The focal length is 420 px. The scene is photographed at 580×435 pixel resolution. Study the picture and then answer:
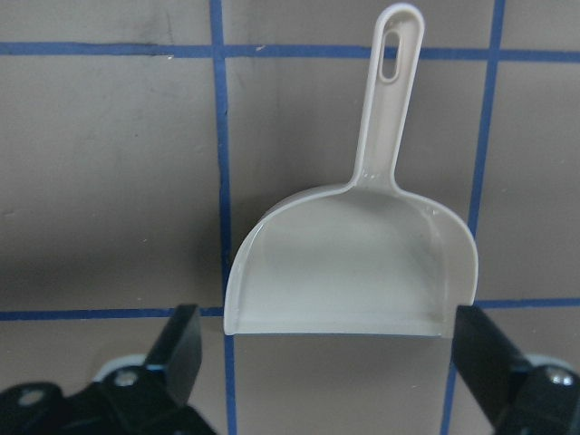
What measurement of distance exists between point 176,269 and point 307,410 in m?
0.197

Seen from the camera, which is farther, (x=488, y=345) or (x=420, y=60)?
(x=420, y=60)

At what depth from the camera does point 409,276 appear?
410mm

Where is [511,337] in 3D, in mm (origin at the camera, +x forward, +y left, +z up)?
(433, -225, -126)

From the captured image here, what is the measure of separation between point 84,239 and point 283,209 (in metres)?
0.188

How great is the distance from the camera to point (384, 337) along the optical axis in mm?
425

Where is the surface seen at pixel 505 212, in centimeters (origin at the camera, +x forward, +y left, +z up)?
(40.8, -20.6, 0.4)

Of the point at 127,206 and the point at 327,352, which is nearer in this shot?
the point at 127,206

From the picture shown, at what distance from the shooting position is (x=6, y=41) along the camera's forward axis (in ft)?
1.156

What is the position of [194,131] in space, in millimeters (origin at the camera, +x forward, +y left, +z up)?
(376, 89, 76)

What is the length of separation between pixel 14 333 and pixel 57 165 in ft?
0.564

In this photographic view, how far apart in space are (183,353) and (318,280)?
0.954 ft

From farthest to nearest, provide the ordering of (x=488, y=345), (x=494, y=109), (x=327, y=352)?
1. (x=327, y=352)
2. (x=494, y=109)
3. (x=488, y=345)

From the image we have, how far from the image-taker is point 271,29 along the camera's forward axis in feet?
1.191

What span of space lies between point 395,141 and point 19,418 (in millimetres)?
341

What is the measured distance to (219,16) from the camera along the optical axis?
359 millimetres

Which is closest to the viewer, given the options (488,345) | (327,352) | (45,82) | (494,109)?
(488,345)

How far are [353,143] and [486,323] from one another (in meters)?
0.277

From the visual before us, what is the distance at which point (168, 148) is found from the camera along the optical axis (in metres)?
0.377

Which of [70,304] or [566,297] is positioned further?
[566,297]

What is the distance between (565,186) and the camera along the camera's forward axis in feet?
1.333

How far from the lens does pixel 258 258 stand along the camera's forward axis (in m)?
0.398

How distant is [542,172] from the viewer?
40.2cm
